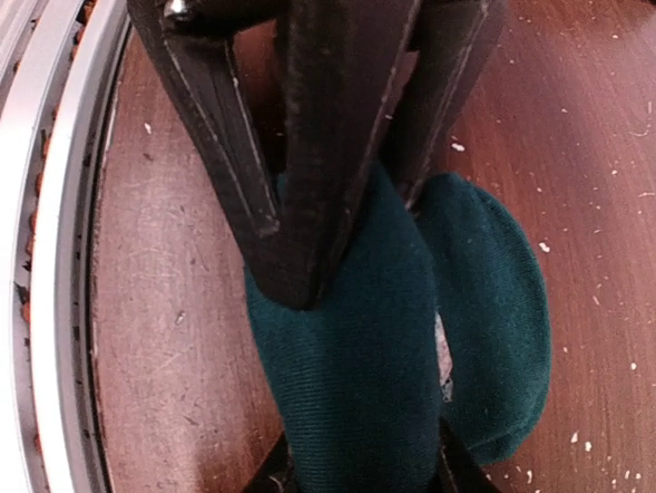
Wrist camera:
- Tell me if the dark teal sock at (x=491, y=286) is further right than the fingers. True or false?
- True.
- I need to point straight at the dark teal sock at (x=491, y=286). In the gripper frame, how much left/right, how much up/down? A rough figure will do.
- Right: 1in, up: 1in.
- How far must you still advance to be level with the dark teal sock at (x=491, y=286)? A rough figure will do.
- 1in.
